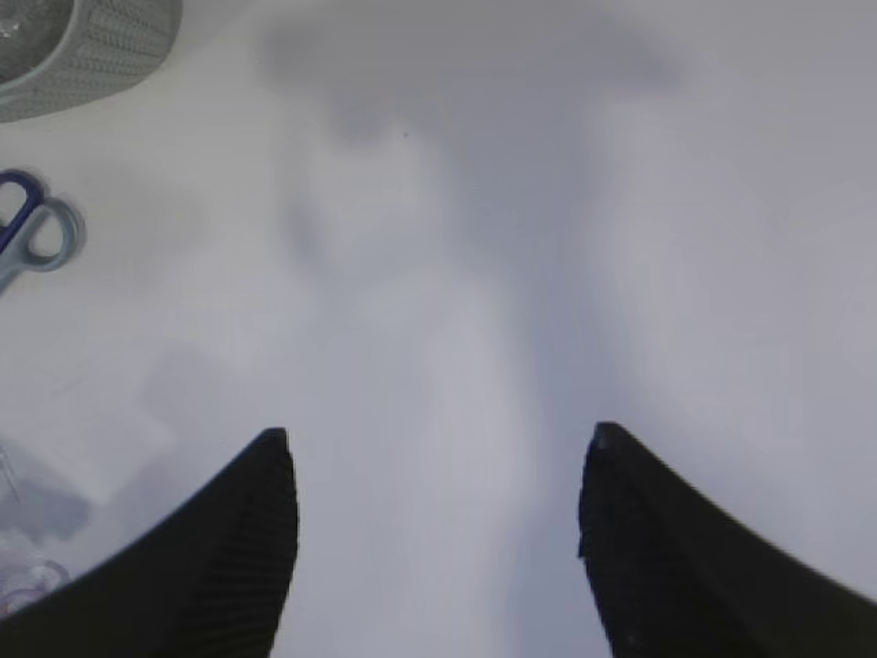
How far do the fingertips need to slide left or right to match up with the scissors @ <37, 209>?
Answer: Estimate: 0.182 m left.
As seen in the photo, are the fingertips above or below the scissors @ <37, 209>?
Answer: In the photo, the fingertips are below the scissors @ <37, 209>.
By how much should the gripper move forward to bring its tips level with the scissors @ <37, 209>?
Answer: It's 0.214 m.
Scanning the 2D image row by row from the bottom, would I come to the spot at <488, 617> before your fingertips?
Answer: Yes.
